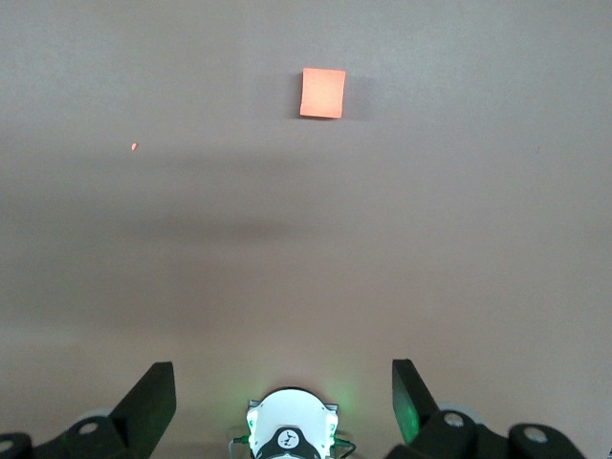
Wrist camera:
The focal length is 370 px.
In the tool frame, what's the up-or-down component of the offset to the orange block from the tool axis?
up by 8.7 inches
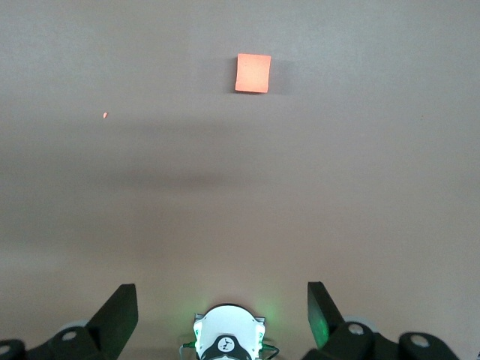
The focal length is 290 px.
In the tool frame, what's the up-or-down component of the offset to the orange block from the tool axis?
up by 8.7 inches
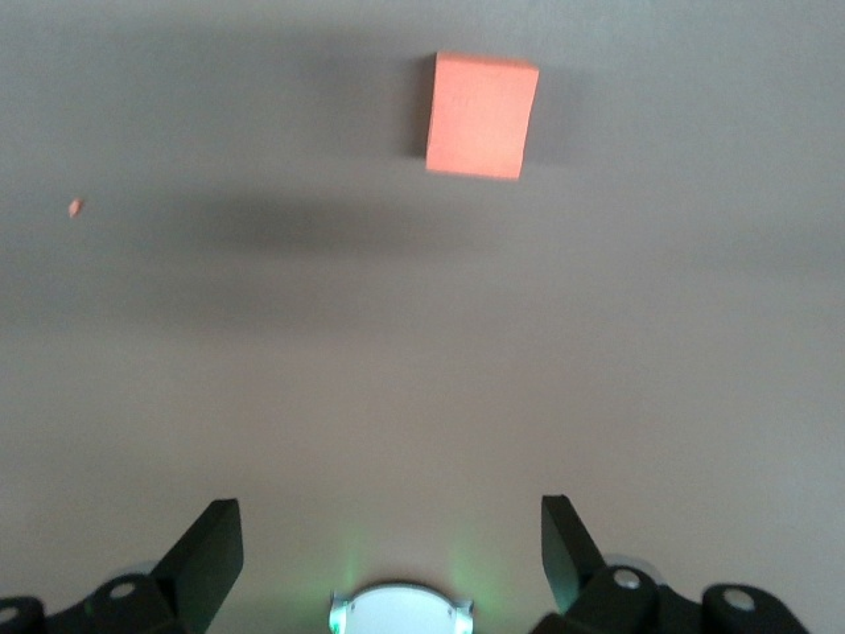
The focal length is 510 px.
In the tool frame, what's the up-or-down component of the offset to the orange block from the tool axis?
up by 7.0 inches
